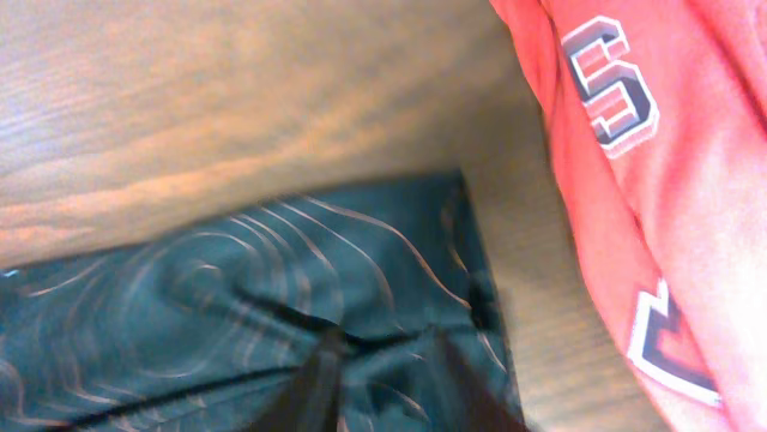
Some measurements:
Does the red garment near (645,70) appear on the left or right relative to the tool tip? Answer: The lateral correction needed for the red garment near (645,70) is to the right.
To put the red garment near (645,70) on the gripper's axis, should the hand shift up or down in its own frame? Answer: For pointing at the red garment near (645,70), the required vertical shift in the tool frame is up.
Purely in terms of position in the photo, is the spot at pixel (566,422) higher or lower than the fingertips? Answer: In the photo, the spot at pixel (566,422) appears lower than the fingertips.
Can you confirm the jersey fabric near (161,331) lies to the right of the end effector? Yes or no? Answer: no
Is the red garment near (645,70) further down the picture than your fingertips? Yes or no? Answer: No.
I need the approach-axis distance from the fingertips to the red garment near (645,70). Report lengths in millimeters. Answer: The along-axis distance from the fingertips to the red garment near (645,70) works out to 96 millimeters.
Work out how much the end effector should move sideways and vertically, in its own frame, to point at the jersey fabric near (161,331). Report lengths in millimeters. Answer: To line the gripper up with the jersey fabric near (161,331) in its own frame, it should move 118 millimeters left and 72 millimeters down.
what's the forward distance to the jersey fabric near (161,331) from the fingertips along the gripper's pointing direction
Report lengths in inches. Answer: Counting only the direction the gripper points, the jersey fabric near (161,331) is ahead of the jaw tips by 3.5 inches.
